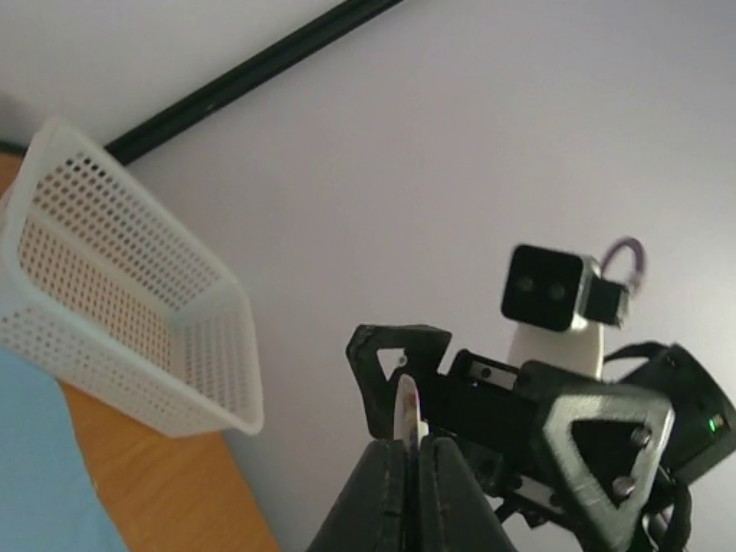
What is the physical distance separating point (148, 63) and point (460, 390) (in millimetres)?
605

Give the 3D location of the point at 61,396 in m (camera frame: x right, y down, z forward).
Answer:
(-0.288, 0.113, 0.542)

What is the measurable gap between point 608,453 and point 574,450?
35mm

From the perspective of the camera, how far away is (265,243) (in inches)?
32.54

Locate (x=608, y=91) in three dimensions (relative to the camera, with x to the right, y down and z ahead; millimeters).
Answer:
(326, -250, 738)

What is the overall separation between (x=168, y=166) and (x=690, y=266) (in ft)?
2.45

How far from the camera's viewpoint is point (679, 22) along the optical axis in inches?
28.47

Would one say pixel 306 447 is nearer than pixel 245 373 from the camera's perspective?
No

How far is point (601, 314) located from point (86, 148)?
1.904 feet

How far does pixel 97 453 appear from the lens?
0.56m

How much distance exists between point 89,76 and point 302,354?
44.1 centimetres

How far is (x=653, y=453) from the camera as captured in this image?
22.3 cm

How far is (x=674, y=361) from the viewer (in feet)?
1.02

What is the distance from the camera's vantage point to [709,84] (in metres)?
0.71

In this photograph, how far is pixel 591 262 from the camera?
27.5cm

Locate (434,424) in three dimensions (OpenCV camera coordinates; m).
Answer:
(0.035, 0.077, 0.291)

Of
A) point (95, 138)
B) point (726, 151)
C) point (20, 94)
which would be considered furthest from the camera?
point (95, 138)

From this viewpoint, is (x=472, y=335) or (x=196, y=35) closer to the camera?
(x=196, y=35)

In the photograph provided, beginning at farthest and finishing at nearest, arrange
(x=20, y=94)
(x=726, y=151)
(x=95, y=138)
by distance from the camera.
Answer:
(x=95, y=138) → (x=726, y=151) → (x=20, y=94)

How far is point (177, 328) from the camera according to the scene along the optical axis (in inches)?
31.14

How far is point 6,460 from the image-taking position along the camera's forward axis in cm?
46.5

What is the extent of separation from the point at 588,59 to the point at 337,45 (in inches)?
13.86

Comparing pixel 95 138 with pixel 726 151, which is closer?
pixel 726 151
